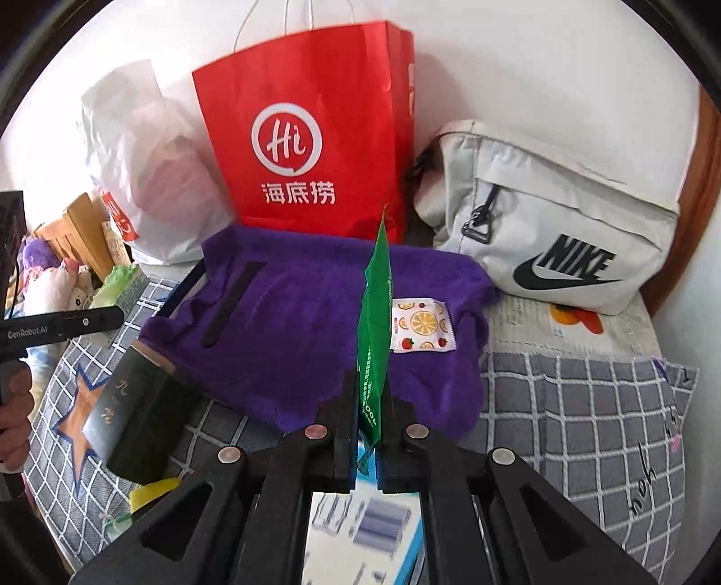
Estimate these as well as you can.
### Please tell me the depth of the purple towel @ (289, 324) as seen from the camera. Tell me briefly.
Roughly 11.1 inches from the viewpoint.

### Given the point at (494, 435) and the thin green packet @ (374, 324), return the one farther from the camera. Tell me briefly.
The point at (494, 435), I'd say.

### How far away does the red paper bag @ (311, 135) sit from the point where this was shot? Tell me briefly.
It's 9.3 inches away.

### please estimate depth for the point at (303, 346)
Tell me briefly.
Roughly 10.3 inches from the viewpoint.

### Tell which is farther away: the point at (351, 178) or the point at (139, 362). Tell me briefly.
The point at (351, 178), it's more distant.

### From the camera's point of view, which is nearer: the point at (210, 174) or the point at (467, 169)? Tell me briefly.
The point at (467, 169) is nearer the lens.

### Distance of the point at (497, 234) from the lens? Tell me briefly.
Somewhere near 10.0 inches.

